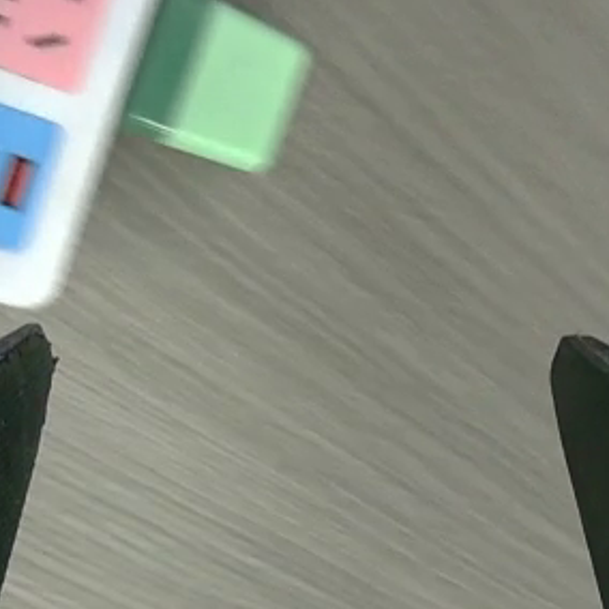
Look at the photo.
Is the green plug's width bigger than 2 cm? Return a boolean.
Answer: true
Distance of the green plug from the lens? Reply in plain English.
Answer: The green plug sits about 22.7 cm away.
